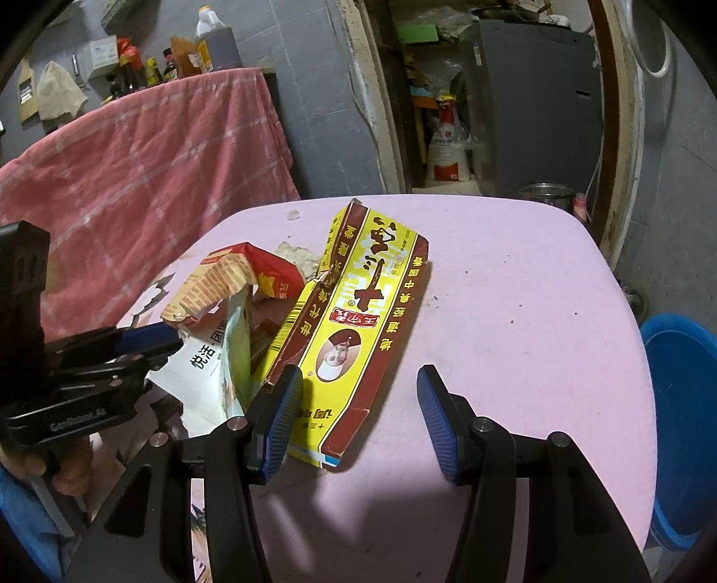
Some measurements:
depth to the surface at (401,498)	83 millimetres
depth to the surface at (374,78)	490 millimetres
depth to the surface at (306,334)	133 millimetres
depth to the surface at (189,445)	65 millimetres
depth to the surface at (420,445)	98 millimetres
